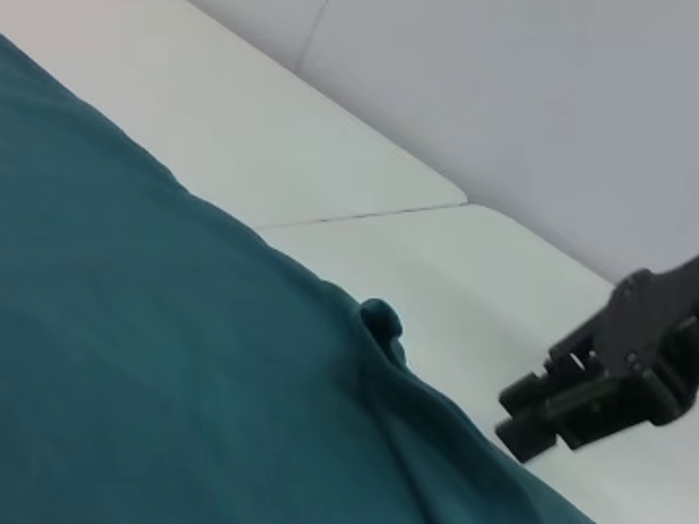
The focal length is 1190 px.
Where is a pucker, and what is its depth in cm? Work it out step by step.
Location: (379, 316)
Opposite edges: (367, 298), (406, 360)
Span in pixels = √((406 − 367)² + (360 − 298)²) = 73 px
True span ≈ 3.9 cm
Distance = focal length × true span ÷ span in pixels = 1190 × 3.9 ÷ 73 = 63.6 cm
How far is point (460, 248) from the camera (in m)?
0.795
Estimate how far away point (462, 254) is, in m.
0.785
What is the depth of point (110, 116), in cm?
72.2
